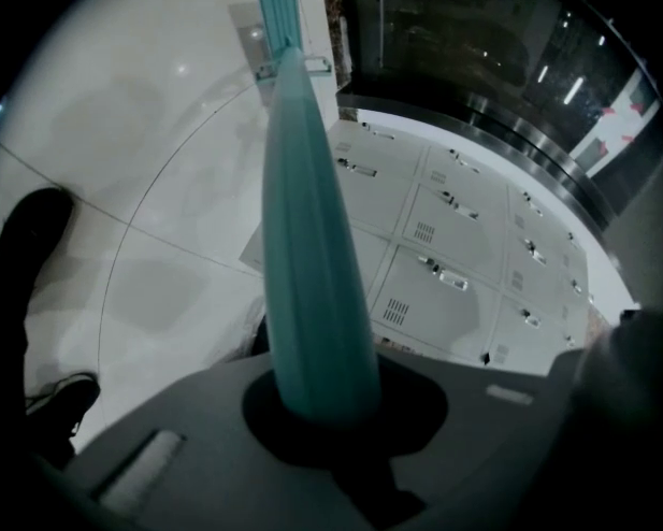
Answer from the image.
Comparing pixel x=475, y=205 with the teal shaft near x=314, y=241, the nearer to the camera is the teal shaft near x=314, y=241.
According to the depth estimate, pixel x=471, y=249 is 446 mm from the camera.
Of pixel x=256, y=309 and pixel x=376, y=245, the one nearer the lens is pixel x=376, y=245.
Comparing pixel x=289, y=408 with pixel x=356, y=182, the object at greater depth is pixel x=356, y=182.
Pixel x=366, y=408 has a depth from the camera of 66 mm.
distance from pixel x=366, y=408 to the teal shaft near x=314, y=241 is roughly 90 mm
